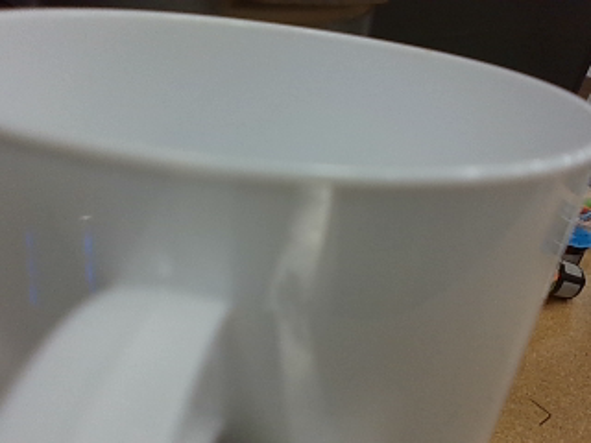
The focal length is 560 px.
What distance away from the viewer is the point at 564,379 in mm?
450

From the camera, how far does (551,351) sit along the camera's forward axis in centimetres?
48.5

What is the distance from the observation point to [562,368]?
1.522 ft

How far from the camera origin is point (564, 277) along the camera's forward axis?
0.551 metres

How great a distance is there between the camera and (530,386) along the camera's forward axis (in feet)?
1.451
